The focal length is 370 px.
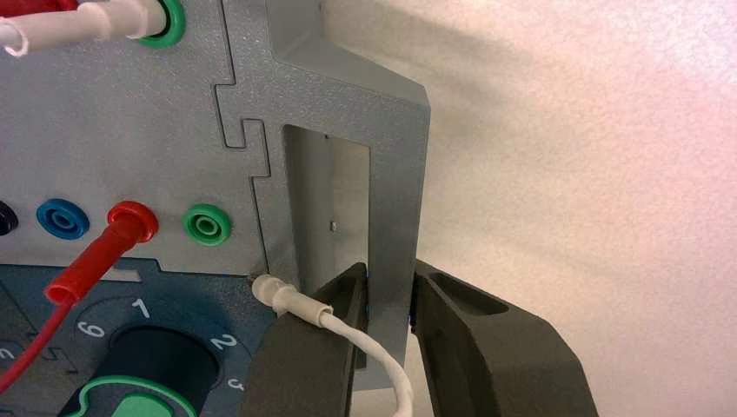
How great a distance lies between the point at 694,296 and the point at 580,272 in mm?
75

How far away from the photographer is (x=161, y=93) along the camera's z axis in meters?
0.10

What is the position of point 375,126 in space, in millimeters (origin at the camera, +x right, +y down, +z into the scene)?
(3, -22, 97)

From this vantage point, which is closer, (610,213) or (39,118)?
(39,118)

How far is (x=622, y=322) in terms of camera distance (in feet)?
0.79

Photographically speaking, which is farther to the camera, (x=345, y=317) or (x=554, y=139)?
(x=554, y=139)

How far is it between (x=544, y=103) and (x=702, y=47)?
62mm

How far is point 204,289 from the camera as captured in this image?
13.2 centimetres

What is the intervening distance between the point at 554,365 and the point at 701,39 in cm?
16.5

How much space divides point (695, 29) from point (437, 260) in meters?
0.16

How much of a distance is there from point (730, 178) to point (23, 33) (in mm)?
268

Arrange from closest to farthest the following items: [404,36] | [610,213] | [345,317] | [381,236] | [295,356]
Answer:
1. [295,356]
2. [345,317]
3. [381,236]
4. [404,36]
5. [610,213]

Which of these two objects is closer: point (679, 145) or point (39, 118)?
point (39, 118)

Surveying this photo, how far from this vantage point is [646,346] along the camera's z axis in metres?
0.25

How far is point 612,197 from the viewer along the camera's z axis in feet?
0.63

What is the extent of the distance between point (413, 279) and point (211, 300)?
73 millimetres

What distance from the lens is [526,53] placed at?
6.30 inches

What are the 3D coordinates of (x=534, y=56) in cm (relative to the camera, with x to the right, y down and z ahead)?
(7.5, -6.7, 16.1)

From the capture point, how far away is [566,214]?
19.9 cm

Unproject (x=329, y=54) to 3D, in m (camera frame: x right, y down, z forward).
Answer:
(-0.009, -0.045, 0.105)

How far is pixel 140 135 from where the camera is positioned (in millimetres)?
106

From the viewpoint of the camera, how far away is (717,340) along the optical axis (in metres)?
0.24

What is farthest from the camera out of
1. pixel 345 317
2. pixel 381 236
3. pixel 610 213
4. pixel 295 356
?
pixel 610 213
